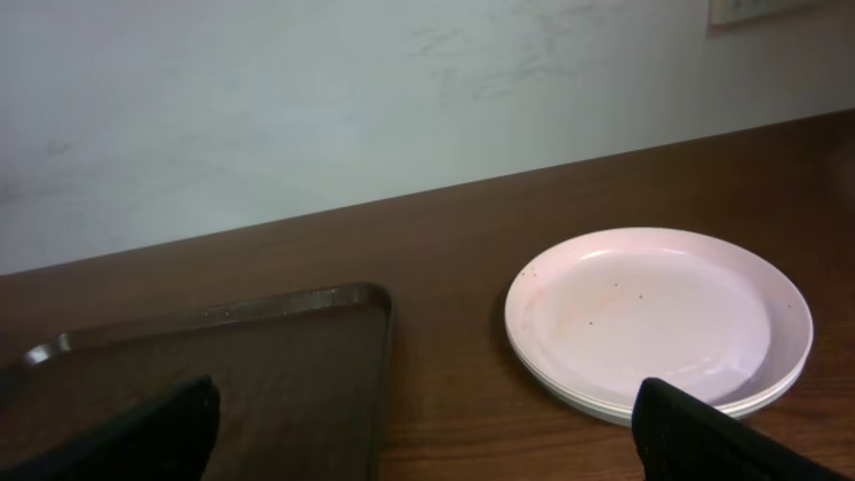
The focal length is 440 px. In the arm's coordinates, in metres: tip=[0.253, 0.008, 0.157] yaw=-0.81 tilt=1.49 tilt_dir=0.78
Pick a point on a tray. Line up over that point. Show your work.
Tray: pixel (289, 349)
Going straight down, the gripper lands: below the image
Error right in the image ~ -0.162 m
Error up in the image ~ 0.220 m
Image right, in the arm's axes = (cos(yaw), sin(yaw)) = (cos(-0.81), sin(-0.81)) = (0.689, -0.724)
Image up, in the arm's axes = (-sin(yaw), cos(yaw)) = (0.724, 0.689)
Move = error right * image right + error up * image up = -0.162 * (0.689, -0.724) + 0.220 * (0.724, 0.689) = (0.048, 0.269) m
New position = tip + move = (0.253, 0.008) + (0.048, 0.269) = (0.301, 0.277) m
Length of the move = sqrt(0.048**2 + 0.269**2) = 0.273 m
Lined up before moving (within 0.02 m)? 0.273 >= 0.02, so no
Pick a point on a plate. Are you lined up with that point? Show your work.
Plate: pixel (639, 302)
Going straight down, the gripper lands: below the image
Error right in the image ~ 0.132 m
Error up in the image ~ 0.198 m
Image right, in the arm's axes = (cos(yaw), sin(yaw)) = (cos(-0.81), sin(-0.81)) = (0.689, -0.724)
Image up, in the arm's axes = (-sin(yaw), cos(yaw)) = (0.724, 0.689)
Move = error right * image right + error up * image up = 0.132 * (0.689, -0.724) + 0.198 * (0.724, 0.689) = (0.234, 0.041) m
New position = tip + move = (0.253, 0.008) + (0.234, 0.041) = (0.487, 0.049) m
Length of the move = sqrt(0.234**2 + 0.041**2) = 0.238 m
Lined up (within 0.02 m)? 0.238 >= 0.02, so no
